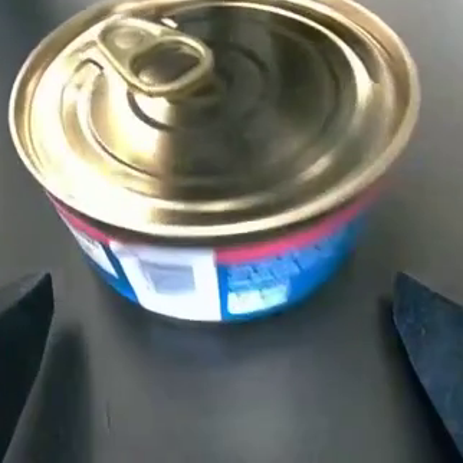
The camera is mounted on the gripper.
Sighting down the gripper, is the tin at x=214, y=104 within 0.02m of that line? Write 1 for yes and 0 for no.

0

